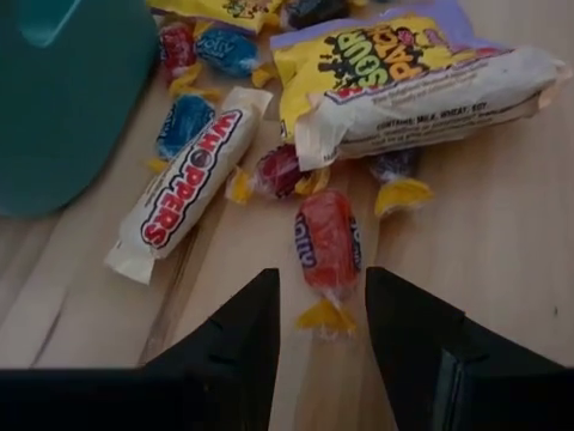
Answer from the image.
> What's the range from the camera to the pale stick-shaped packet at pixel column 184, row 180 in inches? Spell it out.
five inches
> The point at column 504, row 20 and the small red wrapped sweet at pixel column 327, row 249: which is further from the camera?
the point at column 504, row 20
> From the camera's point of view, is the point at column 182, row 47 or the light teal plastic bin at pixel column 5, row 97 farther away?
the point at column 182, row 47
